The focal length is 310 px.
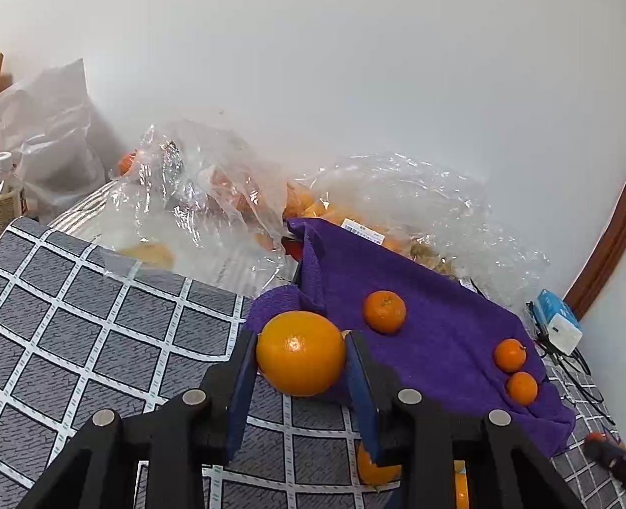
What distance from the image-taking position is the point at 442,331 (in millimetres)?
319

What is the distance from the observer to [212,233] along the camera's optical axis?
27.7 cm

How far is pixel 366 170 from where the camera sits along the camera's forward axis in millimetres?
407

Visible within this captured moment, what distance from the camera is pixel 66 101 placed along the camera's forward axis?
26.8 cm

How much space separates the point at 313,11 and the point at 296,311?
1.445 feet

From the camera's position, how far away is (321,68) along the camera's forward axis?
39.0 cm

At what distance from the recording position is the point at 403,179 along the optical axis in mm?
414

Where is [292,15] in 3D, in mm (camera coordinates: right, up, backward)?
(-26, 350, -348)

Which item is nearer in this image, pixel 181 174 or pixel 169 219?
pixel 169 219

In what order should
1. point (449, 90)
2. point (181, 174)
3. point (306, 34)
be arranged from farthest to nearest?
1. point (449, 90)
2. point (306, 34)
3. point (181, 174)

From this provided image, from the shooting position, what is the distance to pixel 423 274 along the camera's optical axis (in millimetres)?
366

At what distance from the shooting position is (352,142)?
1.451 ft

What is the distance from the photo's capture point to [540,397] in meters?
0.254

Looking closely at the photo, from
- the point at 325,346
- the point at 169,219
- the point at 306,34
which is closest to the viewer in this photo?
the point at 325,346

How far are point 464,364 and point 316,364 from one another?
250 mm

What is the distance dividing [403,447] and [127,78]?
566 millimetres

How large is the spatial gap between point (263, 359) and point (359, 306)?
0.655 ft

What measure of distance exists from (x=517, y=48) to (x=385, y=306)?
1.646ft

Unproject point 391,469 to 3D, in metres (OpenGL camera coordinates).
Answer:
(0.046, -0.122, -0.139)

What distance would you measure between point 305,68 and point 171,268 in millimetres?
342

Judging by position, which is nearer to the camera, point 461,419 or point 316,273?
point 461,419

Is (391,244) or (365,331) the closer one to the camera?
(365,331)

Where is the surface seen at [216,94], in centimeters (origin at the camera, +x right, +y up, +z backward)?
(-14.3, 24.4, -40.3)
